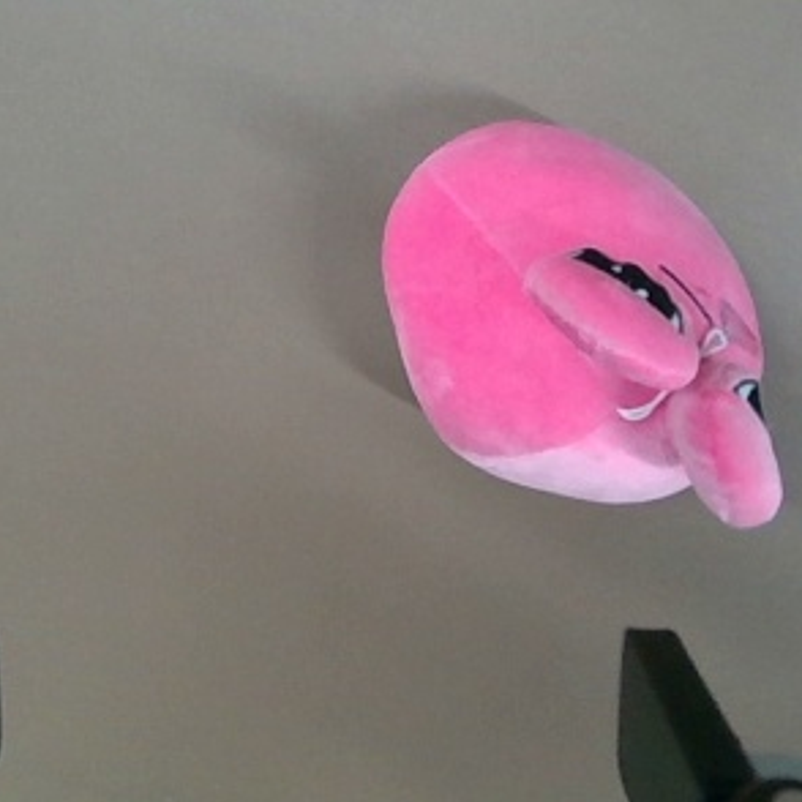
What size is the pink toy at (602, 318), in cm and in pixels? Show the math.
True size: about 15.7 cm
Opposite edges: (385, 280), (758, 346)
Size in the image = sqrt((758 - 385)^2 + (346 - 280)^2) = 379 px
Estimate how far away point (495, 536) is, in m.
0.57
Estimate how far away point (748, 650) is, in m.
0.57
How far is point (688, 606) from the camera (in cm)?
56.9
